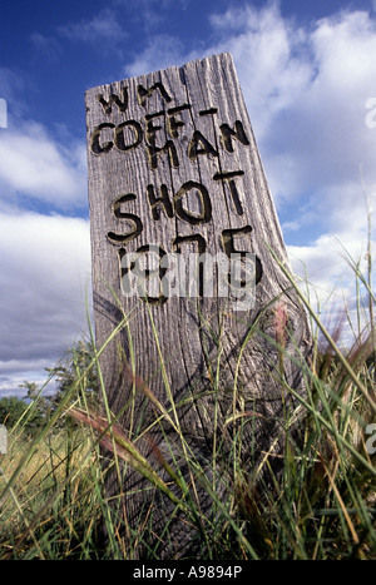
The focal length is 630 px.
how wide the wooden grave marker at (x=164, y=219) is?
Answer:
around 28.7 cm
What is the longest measurement of the wooden grave marker at (x=164, y=219)?
Answer:
around 70.0 cm
Where along the depth axis is the wooden grave marker at (x=164, y=219), counting from the camera?
Answer:
around 95.2 cm
